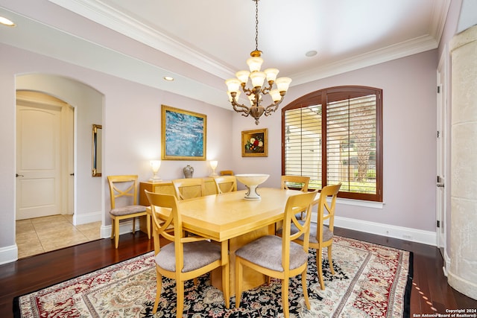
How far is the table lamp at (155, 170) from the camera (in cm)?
378.9
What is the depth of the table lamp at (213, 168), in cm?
481.2
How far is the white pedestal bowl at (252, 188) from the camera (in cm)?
227.1
